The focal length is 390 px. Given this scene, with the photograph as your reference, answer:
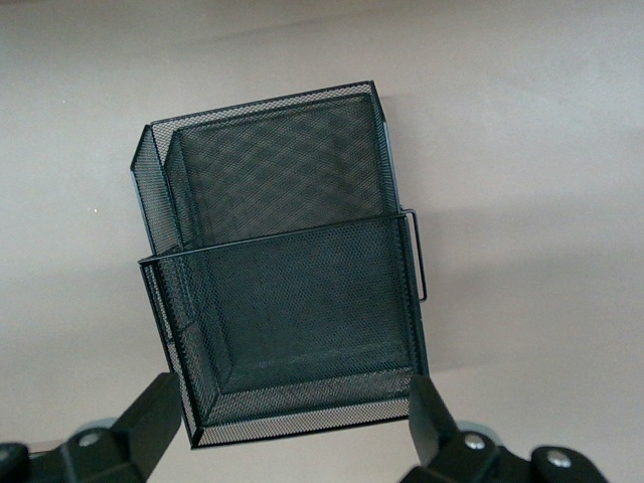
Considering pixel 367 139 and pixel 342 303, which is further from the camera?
pixel 342 303

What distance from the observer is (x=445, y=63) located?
0.459 metres

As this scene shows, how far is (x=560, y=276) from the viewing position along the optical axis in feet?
1.640

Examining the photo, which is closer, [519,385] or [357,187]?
[357,187]

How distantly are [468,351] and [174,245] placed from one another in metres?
0.397

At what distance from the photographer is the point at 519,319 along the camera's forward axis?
0.511 metres

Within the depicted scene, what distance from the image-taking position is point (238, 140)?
0.478 m

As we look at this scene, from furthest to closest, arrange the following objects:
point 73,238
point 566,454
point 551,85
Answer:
point 73,238 > point 551,85 > point 566,454

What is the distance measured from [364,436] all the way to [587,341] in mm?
327

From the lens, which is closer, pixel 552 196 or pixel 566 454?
pixel 566 454

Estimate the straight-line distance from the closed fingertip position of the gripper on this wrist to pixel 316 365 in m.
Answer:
0.365

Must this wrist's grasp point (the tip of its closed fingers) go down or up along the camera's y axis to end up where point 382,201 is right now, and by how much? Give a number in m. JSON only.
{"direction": "up", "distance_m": 0.111}

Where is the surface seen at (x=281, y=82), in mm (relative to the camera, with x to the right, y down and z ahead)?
(-52, -194, 467)

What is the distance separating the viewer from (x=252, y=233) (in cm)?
50.0

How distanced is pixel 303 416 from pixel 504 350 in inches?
11.47

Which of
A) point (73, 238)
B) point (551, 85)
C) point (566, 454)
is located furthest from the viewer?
point (73, 238)

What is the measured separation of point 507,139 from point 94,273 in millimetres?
558

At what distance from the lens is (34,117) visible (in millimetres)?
482

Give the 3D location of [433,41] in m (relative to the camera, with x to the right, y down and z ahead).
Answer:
(0.128, -0.237, 0.455)

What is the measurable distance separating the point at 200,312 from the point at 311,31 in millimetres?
358

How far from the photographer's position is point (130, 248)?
50.8cm

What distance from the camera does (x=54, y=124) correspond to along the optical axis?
48.2cm

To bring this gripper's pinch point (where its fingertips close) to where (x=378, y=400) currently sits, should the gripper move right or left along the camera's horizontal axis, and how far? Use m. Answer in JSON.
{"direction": "right", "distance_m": 0.068}

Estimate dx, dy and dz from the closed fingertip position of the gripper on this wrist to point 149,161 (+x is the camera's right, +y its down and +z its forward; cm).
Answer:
(-17.0, -14.4, 23.6)

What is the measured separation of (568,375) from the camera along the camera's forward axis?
1.718 feet

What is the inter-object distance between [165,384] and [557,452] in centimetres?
12.2

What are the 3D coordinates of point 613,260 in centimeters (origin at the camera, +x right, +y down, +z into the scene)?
(37.0, 2.2, 49.4)
